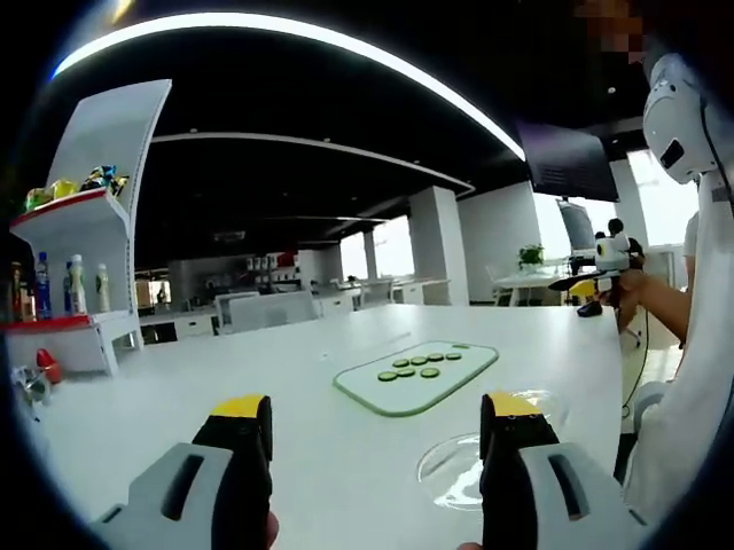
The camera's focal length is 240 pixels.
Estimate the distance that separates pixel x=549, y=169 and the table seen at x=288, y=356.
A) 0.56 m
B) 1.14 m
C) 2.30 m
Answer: B
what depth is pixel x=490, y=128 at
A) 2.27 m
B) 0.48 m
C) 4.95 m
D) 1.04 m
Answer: A
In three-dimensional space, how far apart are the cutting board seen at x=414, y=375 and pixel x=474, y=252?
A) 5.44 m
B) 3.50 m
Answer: A
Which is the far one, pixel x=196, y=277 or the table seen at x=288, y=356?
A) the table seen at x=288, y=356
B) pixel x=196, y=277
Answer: B
